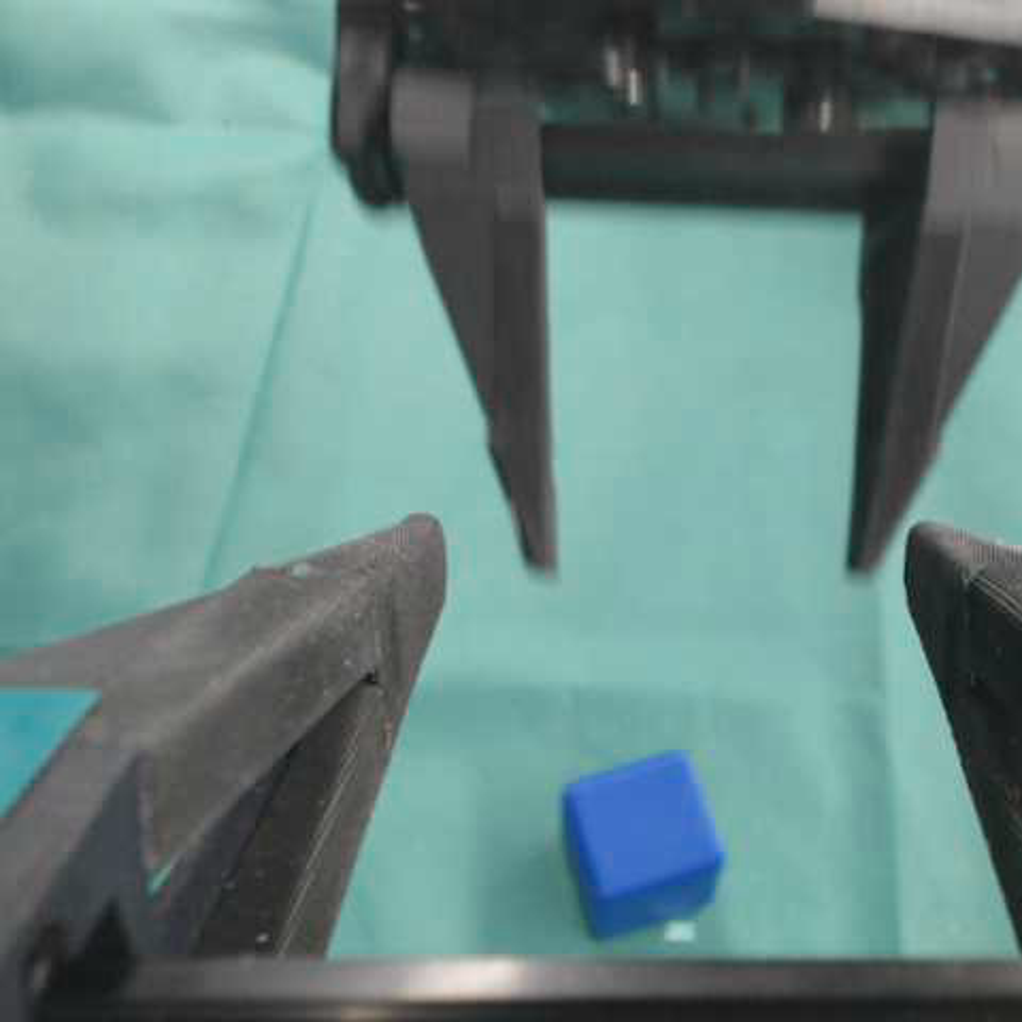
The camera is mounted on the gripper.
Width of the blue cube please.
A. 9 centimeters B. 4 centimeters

B

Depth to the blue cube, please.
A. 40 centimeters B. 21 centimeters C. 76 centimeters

A

